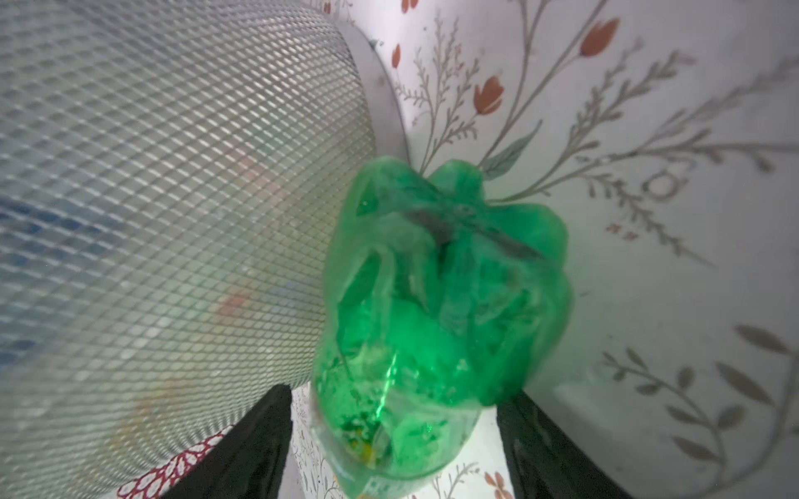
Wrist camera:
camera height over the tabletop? 86 mm
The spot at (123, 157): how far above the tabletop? 98 mm
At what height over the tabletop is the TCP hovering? 39 mm
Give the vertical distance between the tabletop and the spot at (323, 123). 39 mm
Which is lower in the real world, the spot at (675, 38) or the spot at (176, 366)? the spot at (675, 38)
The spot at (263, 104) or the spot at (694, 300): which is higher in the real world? the spot at (263, 104)
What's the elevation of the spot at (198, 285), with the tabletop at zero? 87 mm
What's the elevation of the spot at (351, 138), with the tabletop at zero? 28 mm
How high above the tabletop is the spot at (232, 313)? 79 mm
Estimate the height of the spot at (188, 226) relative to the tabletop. 87 mm
